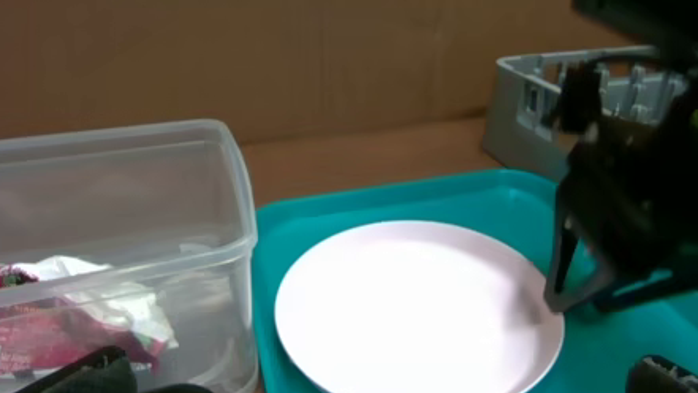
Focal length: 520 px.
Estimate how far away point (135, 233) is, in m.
0.407
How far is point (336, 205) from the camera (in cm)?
47.2
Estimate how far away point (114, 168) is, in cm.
37.6
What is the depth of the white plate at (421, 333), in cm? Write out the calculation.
Real span ~ 18.2 cm
Opposite edges: (276, 324), (562, 324)
Span in the image = 562 - 276 = 286 px
Distance from the camera = focal length * real span / span in the image = 520 * 18.2 / 286 = 33.1 cm
